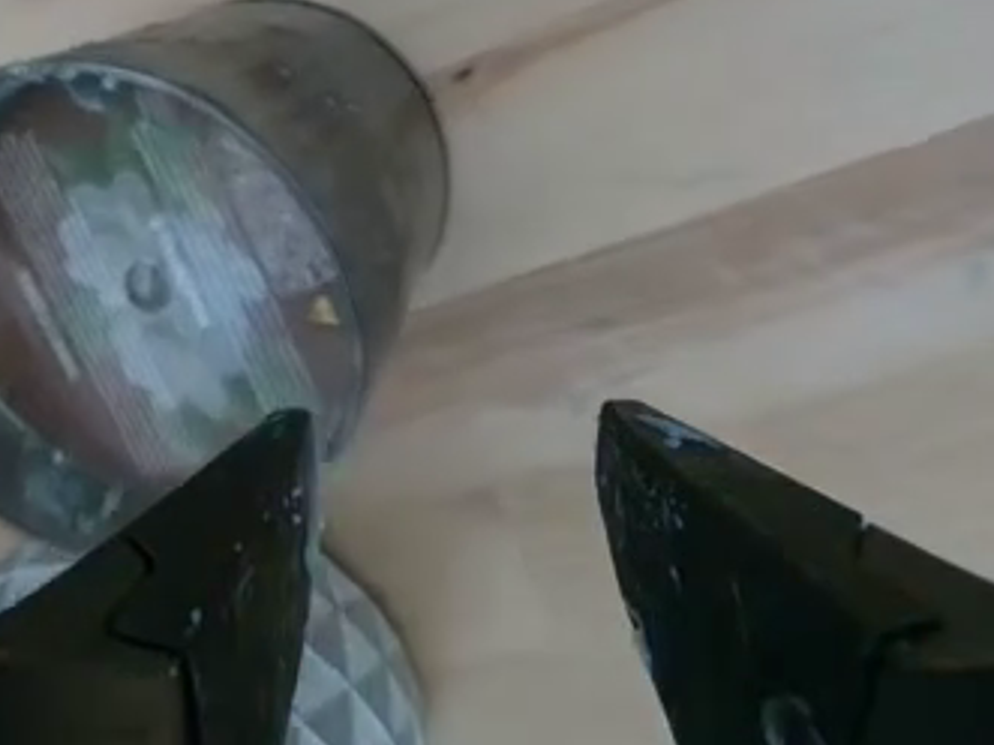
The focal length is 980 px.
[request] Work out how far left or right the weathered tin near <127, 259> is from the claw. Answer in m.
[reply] Estimate: 0.043 m to the left.
